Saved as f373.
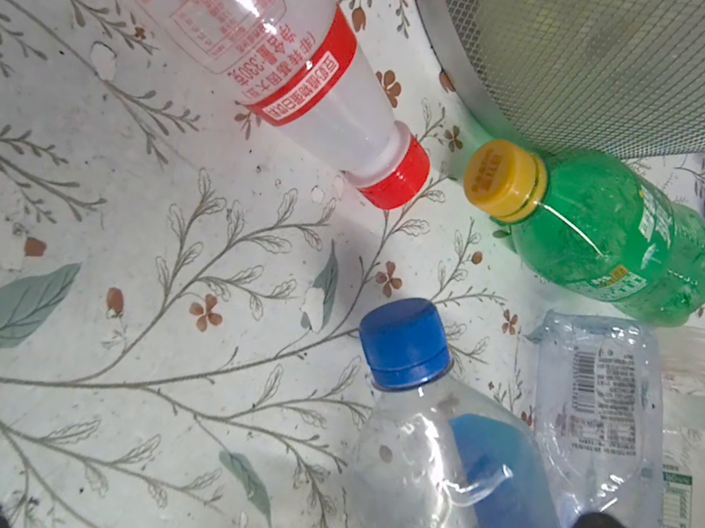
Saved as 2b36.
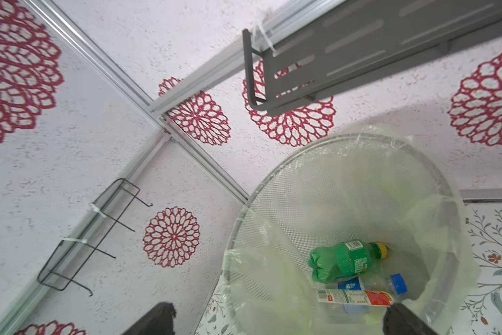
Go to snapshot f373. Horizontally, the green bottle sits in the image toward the right.
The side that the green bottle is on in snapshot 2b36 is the right.
